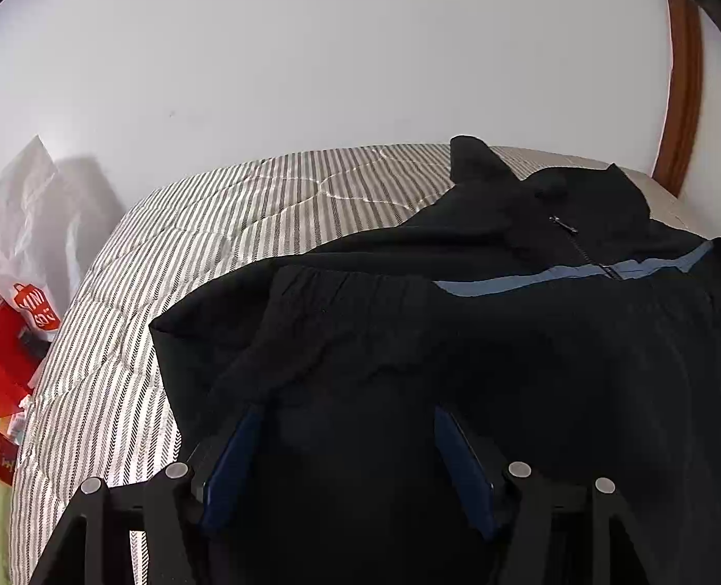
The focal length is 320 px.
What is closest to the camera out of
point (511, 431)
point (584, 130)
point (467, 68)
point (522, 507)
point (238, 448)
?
point (522, 507)

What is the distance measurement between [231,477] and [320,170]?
315 millimetres

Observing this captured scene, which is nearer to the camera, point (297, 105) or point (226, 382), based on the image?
point (226, 382)

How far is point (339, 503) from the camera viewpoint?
0.292 ft

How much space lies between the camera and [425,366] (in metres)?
0.124

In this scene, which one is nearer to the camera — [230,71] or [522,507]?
[522,507]

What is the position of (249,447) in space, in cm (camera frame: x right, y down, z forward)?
(-3.8, 5.2, 9.3)

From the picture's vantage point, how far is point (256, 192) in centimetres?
30.1

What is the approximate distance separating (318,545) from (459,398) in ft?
0.253

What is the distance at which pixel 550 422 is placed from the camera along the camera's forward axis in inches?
4.38

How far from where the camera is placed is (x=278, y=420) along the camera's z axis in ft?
0.365

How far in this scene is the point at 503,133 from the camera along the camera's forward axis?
387mm

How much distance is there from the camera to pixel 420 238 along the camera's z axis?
0.603 feet

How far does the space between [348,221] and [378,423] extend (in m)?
0.172

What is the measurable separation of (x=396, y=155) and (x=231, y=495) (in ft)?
1.220

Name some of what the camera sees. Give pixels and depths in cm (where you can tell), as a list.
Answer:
- white bag [28,214]
- large black zip-up jacket [482,328]
- striped grey-and-white quilt [157,287]: 20.8 cm

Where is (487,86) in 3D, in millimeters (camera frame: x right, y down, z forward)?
(170, -281, 336)

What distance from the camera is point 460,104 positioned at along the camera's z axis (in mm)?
355
